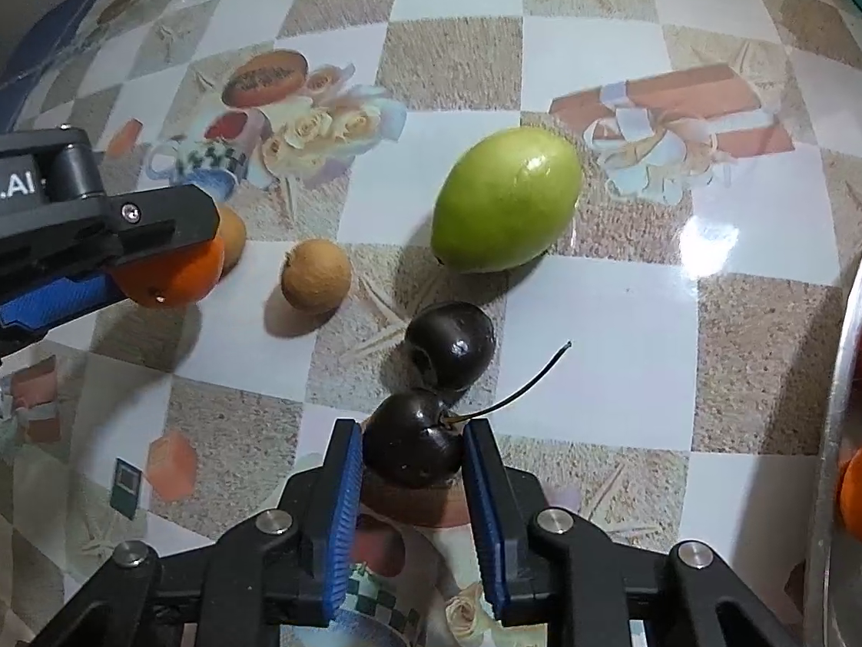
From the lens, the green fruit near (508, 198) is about 12.9 cm away.
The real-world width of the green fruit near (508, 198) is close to 3.9 cm.
